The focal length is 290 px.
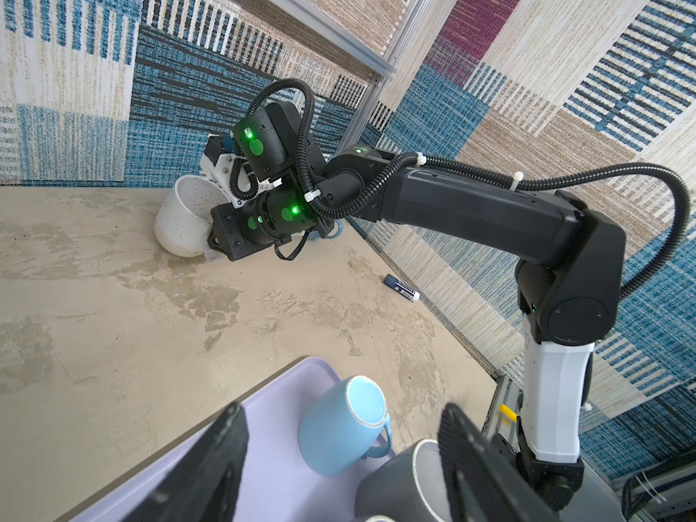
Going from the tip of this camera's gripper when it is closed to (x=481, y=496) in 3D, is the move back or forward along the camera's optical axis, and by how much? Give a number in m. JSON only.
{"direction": "back", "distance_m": 0.029}

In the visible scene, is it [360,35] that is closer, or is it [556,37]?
[556,37]

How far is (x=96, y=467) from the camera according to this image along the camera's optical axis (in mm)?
274

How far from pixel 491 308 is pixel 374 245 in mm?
365

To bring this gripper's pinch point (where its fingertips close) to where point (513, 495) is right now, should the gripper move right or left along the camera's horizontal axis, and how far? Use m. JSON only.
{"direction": "right", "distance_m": 0.036}

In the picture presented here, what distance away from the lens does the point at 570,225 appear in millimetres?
268

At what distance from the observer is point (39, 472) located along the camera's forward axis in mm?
254

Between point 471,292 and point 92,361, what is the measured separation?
74.5 cm

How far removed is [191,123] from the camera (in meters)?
0.564

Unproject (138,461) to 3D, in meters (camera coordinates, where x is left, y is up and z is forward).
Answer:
(0.206, -0.184, 0.292)

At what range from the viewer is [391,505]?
317 mm

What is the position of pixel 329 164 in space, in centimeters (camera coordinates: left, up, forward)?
(1.8, 9.0, 28.8)

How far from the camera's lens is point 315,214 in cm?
32.1

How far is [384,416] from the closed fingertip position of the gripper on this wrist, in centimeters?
27.8

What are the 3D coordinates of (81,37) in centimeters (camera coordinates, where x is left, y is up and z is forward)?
(36.2, 28.6, 38.6)

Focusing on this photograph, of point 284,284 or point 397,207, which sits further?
point 284,284

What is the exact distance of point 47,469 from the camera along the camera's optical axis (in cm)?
25.8

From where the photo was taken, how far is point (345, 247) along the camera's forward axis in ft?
2.553

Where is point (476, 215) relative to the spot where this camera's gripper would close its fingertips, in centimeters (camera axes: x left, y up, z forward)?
(-12.7, 9.0, 18.9)

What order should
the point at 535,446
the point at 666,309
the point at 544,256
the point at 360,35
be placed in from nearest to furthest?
the point at 544,256 < the point at 535,446 < the point at 666,309 < the point at 360,35

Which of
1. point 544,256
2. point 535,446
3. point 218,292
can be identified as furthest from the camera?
point 218,292

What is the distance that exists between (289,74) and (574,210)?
0.604 metres

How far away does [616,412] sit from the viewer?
2.077ft

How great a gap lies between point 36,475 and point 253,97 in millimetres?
620

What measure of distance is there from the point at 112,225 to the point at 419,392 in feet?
1.908

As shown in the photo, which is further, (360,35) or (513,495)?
(360,35)

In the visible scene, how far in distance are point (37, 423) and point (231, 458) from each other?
323 mm
